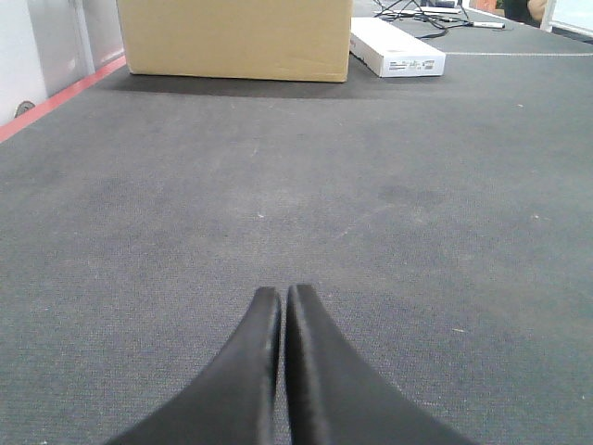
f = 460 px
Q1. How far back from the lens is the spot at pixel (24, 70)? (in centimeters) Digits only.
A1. 85.1

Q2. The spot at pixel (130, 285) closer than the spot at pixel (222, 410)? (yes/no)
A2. No.

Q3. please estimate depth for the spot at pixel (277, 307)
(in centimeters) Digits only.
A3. 10.6

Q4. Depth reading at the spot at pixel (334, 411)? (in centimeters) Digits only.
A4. 6.6

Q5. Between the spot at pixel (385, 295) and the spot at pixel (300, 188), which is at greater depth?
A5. spot at pixel (300, 188)

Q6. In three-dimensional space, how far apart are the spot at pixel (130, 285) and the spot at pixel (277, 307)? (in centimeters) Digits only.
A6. 29.3

